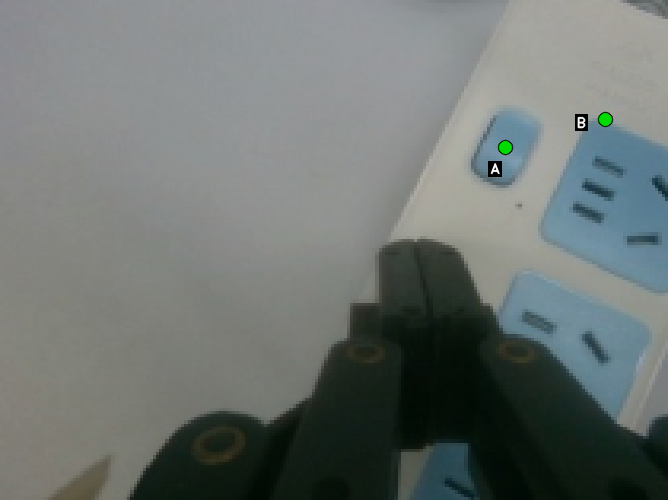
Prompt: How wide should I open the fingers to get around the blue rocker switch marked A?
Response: 12 mm

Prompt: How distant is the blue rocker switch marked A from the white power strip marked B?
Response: 26 mm

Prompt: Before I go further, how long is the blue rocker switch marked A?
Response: 19 mm

